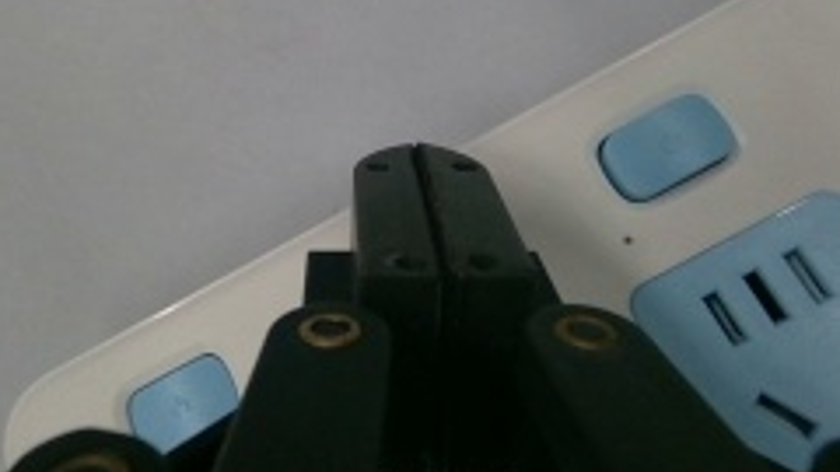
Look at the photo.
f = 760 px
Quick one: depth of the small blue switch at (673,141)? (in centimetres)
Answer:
11.2
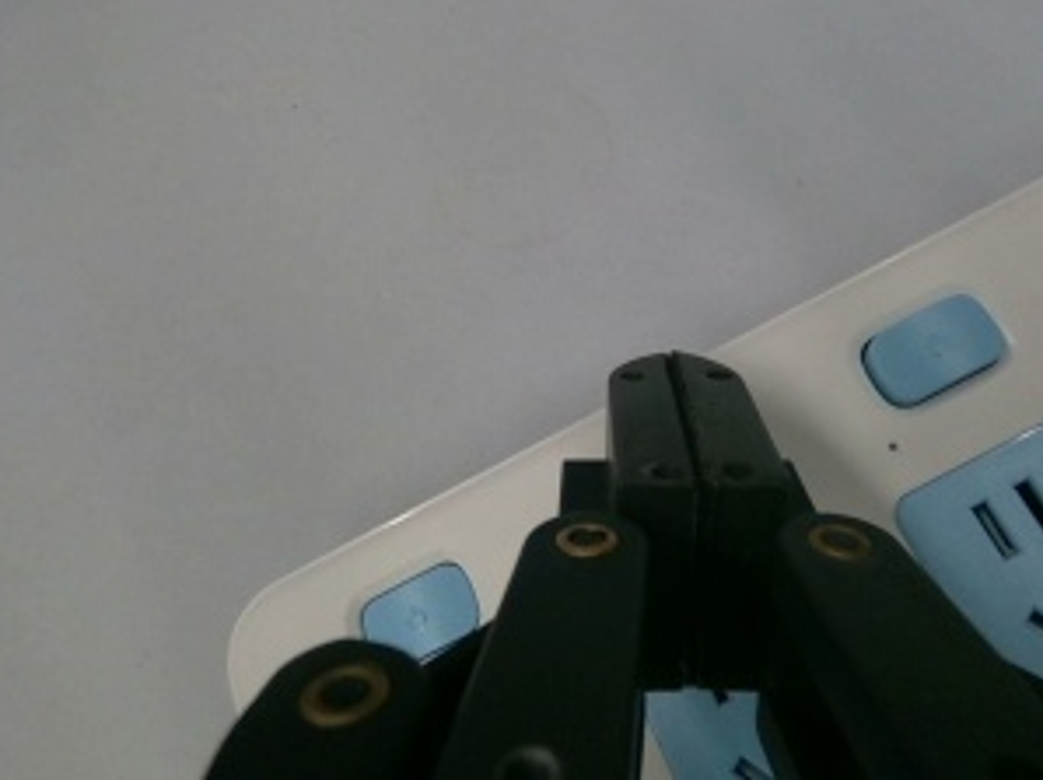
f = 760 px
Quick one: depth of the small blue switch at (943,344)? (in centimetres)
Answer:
10.7
